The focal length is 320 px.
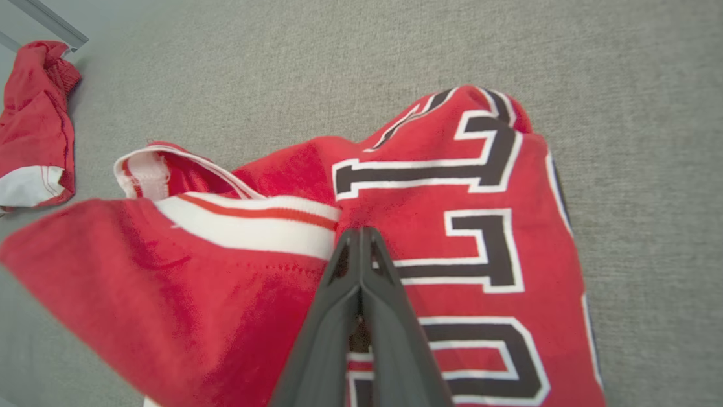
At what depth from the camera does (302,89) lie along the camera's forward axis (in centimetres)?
20.5

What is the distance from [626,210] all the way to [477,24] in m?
0.118

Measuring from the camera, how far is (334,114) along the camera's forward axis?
188 mm

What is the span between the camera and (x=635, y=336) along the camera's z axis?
11.0 cm

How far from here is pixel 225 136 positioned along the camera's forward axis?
218 mm

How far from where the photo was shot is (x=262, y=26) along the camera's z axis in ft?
0.829

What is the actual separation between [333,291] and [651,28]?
180 mm

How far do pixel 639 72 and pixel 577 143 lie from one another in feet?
0.138

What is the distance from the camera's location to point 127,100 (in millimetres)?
297

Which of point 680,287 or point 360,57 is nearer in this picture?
point 680,287

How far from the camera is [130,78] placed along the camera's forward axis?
31.4 cm

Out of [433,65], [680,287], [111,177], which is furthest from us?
[111,177]

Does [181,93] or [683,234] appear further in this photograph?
[181,93]

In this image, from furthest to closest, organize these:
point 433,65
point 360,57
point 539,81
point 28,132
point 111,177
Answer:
point 28,132
point 111,177
point 360,57
point 433,65
point 539,81

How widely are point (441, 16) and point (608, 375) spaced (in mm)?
188

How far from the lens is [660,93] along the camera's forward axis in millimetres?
132

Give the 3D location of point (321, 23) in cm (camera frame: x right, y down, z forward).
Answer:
(-2.8, -12.7, 22.6)

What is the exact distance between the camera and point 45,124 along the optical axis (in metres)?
0.323

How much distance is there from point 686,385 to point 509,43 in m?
0.156

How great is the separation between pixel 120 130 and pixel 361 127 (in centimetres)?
24.4

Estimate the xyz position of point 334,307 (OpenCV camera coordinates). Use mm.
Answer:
(-6, 24, 73)

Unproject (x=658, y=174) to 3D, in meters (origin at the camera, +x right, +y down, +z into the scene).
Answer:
(0.112, -0.011, 0.122)

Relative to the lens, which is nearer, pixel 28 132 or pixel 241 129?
pixel 241 129
